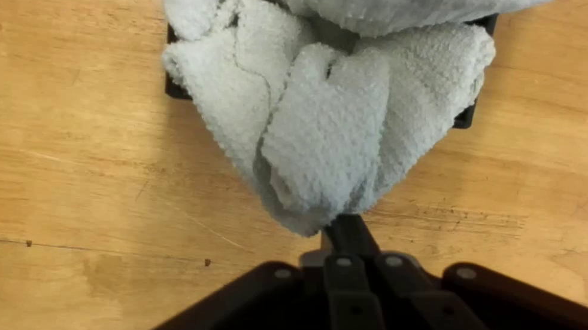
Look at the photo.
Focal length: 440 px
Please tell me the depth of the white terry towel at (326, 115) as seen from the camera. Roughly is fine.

160 millimetres.

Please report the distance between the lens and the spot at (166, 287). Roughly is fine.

342 millimetres.

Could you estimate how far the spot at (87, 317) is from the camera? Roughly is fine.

339 millimetres.

